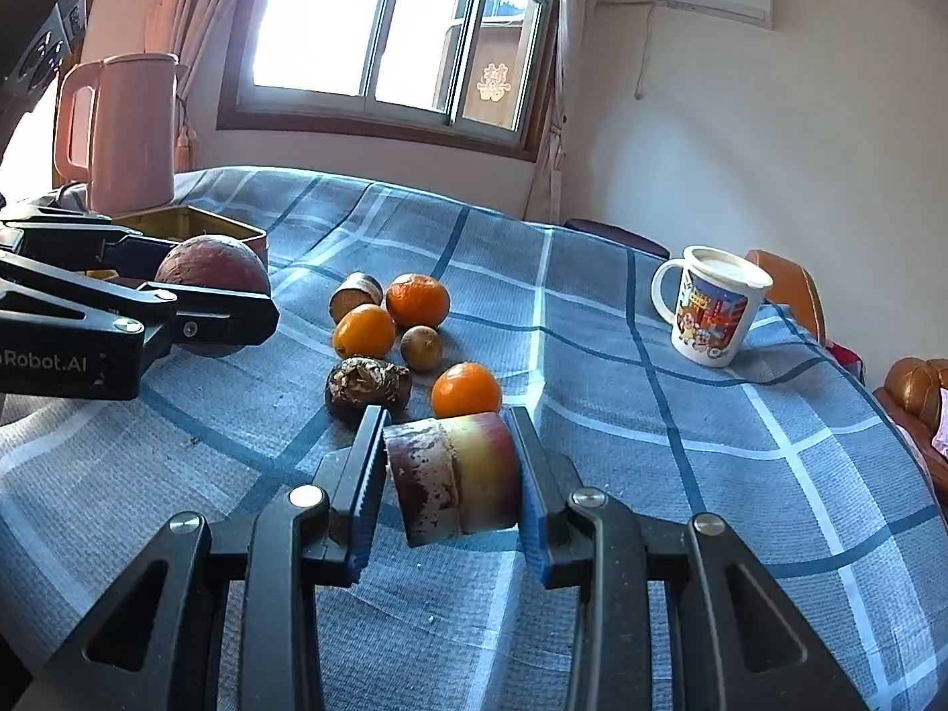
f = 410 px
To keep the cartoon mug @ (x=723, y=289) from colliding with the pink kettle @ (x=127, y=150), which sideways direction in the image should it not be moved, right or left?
Left.
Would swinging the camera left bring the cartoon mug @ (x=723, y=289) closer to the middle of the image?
No.
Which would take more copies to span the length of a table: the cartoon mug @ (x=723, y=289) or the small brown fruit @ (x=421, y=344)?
The small brown fruit.
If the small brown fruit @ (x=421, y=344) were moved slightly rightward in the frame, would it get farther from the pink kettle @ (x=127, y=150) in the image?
Yes.
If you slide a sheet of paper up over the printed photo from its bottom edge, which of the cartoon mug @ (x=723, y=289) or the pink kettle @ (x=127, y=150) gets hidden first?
The cartoon mug.
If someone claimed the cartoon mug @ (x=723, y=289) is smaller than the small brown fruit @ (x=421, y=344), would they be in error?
Yes.
